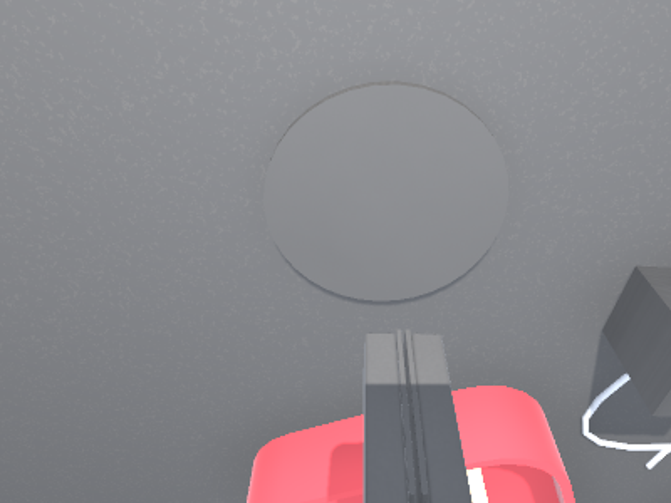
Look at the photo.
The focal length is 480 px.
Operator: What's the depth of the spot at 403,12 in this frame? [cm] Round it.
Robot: 15 cm from the camera.
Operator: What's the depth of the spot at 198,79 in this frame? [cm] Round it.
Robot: 16 cm from the camera.
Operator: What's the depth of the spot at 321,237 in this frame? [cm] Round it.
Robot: 19 cm from the camera.
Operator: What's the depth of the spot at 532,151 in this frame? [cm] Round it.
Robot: 17 cm from the camera.
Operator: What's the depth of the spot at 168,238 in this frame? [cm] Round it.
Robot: 20 cm from the camera.
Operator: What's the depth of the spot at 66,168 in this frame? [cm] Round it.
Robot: 18 cm from the camera.
